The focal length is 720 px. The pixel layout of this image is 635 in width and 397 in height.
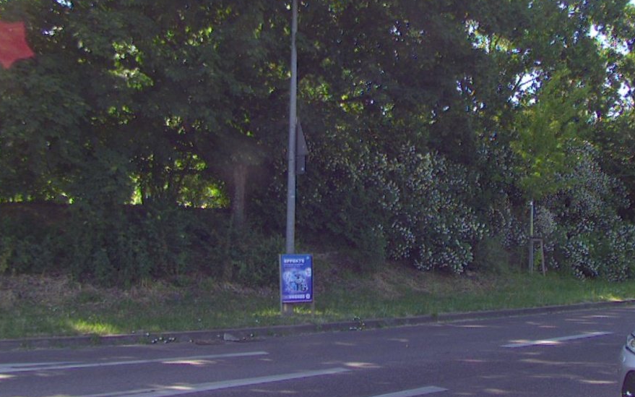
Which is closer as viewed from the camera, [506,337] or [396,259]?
[506,337]

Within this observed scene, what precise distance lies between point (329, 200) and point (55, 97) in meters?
9.13

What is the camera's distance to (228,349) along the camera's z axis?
10.2 metres

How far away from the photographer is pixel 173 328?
37.8 feet

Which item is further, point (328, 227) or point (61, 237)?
point (328, 227)

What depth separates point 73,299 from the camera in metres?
13.2

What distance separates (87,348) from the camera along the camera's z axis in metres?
10.1

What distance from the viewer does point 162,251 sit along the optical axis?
593 inches

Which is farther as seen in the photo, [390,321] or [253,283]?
[253,283]

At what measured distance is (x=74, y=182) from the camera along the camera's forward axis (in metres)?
13.1

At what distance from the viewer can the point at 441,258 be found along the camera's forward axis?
2039 centimetres

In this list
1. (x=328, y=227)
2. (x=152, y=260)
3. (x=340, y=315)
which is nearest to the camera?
(x=340, y=315)

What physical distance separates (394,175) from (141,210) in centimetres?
896

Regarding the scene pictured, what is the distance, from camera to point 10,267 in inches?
538

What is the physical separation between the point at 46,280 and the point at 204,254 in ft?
12.4

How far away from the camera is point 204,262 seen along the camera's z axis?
16.3 metres

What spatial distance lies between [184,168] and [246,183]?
76.2 inches

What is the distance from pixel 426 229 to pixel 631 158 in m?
18.3

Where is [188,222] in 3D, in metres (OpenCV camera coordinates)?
(-2.79, 0.50, 15.41)

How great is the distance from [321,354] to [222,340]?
2256 mm

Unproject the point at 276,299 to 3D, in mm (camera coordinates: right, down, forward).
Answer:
(-868, 2049, 15084)

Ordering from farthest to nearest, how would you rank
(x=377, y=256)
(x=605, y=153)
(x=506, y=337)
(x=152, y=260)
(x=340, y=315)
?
(x=605, y=153) → (x=377, y=256) → (x=152, y=260) → (x=340, y=315) → (x=506, y=337)

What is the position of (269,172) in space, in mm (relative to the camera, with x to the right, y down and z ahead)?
(-1350, -680, 19887)
